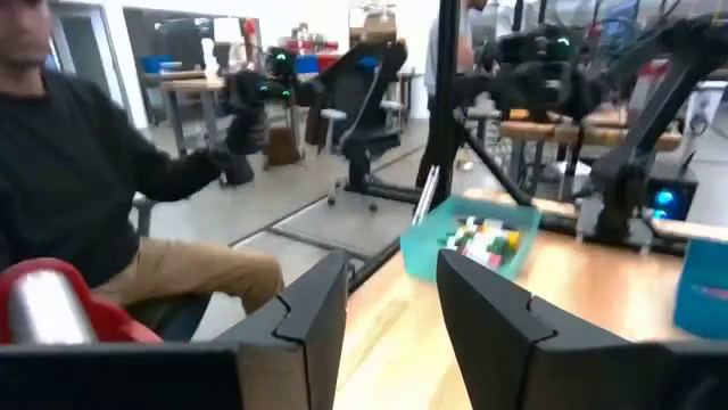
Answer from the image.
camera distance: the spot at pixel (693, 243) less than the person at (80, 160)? Yes
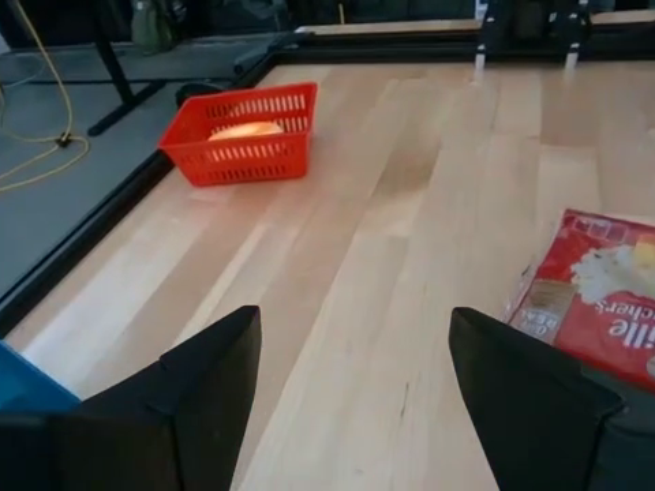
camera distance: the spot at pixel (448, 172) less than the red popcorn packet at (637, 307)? No
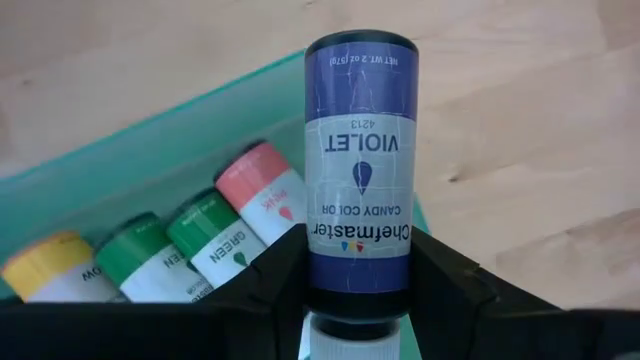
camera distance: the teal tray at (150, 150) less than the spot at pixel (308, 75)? No
